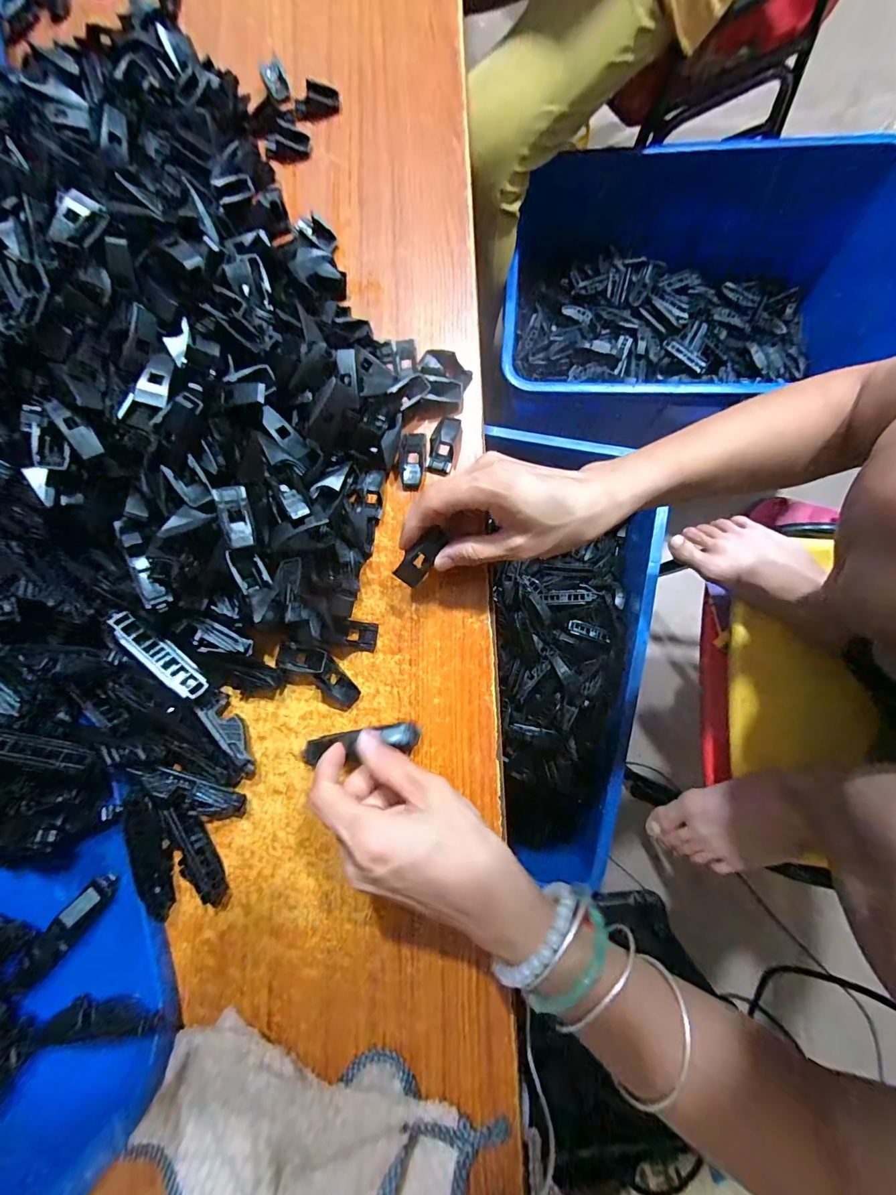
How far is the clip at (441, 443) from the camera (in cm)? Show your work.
Opposite edges: (450, 417), (436, 475)
Physical size ≈ 4.4 cm
Apparent size = sqrt((450 - 436)^2 + (475 - 417)^2) = 60 px
Focal length ≈ 440 px
Depth = focal length * physical size / apparent size = 440 * 4.4 / 60 = 32.3 cm
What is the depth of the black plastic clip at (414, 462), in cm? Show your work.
Opposite edges: (414, 433), (409, 491)
Physical size ≈ 4.3 cm
Apparent size = sqrt((414 - 409)^2 + (491 - 433)^2) = 58 px
Depth = focal length * physical size / apparent size = 440 * 4.3 / 58 = 32.6 cm
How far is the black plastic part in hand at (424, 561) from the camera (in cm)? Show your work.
Opposite edges: (441, 529), (403, 583)
Physical size ≈ 4.3 cm
Apparent size = sqrt((441 - 403)^2 + (583 - 529)^2) = 66 px
Depth = focal length * physical size / apparent size = 440 * 4.3 / 66 = 28.7 cm
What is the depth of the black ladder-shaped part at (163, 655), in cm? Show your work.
Opposite edges: (113, 614), (202, 695)
Physical size ≈ 8.1 cm
Apparent size = sqrt((202 - 113)^2 + (695 - 614)^2) = 120 px
Depth = focal length * physical size / apparent size = 440 * 8.1 / 120 = 29.7 cm
